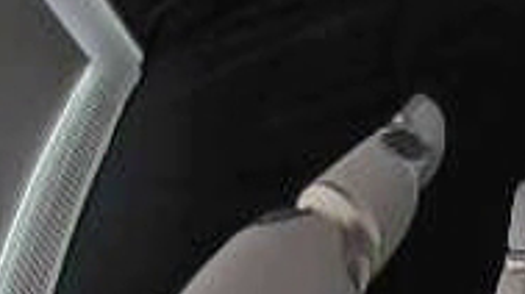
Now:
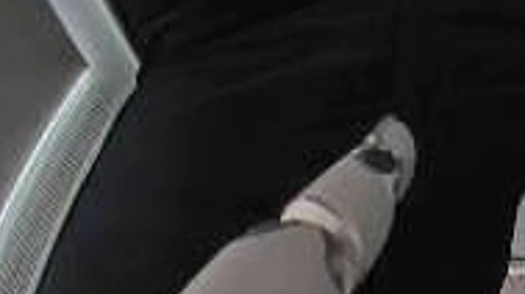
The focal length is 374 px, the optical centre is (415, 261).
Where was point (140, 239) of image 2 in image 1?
[154, 226]
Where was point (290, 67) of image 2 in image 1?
[293, 38]
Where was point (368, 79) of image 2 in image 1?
[373, 40]
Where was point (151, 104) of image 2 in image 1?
[156, 91]
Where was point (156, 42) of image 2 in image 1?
[158, 29]
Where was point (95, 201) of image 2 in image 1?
[107, 195]
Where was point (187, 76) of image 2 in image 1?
[190, 60]
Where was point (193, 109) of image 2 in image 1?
[198, 92]
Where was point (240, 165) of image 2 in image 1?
[249, 140]
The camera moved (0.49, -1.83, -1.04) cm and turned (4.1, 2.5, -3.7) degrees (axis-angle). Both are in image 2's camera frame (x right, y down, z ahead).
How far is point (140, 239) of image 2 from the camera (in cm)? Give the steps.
In image 1: (154, 226)
Lens distortion: too large to triangulate
Depth: about 106.7 cm
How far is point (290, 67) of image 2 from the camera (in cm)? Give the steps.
In image 1: (293, 38)
Lens distortion: too large to triangulate
Depth: about 122.1 cm
